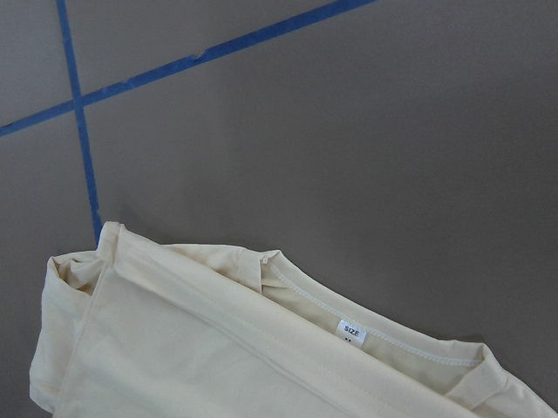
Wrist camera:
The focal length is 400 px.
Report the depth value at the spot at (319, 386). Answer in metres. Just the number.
0.289

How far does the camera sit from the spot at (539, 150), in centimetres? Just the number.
24.9

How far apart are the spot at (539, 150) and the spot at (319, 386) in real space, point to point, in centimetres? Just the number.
21.4

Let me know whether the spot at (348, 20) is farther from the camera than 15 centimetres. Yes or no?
yes

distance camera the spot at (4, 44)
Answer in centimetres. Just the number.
39.7

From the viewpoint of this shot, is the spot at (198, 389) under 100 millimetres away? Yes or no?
no

